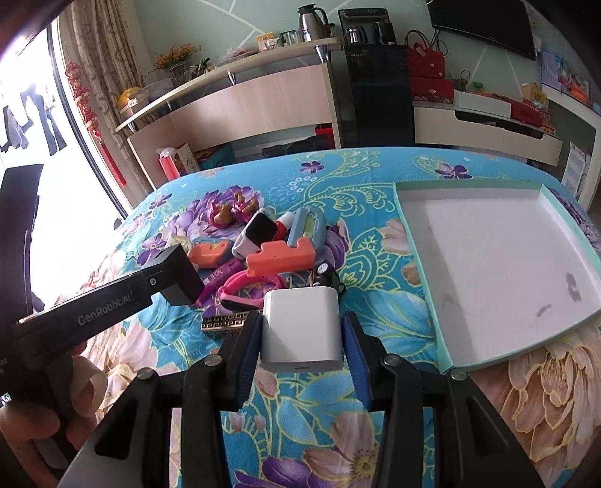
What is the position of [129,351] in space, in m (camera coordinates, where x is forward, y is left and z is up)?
(0.206, 0.206, -0.113)

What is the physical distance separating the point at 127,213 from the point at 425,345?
1829mm

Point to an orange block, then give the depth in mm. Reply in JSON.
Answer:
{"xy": [282, 257], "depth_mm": 219}

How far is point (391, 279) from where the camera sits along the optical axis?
20.8 centimetres

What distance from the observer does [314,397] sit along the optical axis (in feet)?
0.49

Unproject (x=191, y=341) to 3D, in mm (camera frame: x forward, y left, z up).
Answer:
(204, 110, -84)

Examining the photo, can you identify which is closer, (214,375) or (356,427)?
(214,375)

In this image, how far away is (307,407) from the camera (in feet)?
0.48

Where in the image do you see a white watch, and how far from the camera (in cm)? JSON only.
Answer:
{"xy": [254, 235], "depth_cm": 24.7}

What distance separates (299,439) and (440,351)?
12.0 centimetres

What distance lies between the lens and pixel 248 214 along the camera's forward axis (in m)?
0.31

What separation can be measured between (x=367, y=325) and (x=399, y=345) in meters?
0.03

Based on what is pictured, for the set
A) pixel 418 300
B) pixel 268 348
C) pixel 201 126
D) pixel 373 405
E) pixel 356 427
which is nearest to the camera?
pixel 373 405

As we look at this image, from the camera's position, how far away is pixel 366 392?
2.59 inches

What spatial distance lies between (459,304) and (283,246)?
0.590 ft

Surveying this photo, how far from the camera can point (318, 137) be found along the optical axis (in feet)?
4.23

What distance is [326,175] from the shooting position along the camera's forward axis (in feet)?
1.16

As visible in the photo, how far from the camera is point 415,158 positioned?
34.1 centimetres

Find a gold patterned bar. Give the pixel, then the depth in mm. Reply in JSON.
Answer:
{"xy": [224, 323], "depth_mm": 193}

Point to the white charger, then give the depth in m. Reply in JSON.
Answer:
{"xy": [301, 329], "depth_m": 0.106}

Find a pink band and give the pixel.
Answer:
(247, 280)

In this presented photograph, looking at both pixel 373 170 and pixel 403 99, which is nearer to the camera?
pixel 373 170
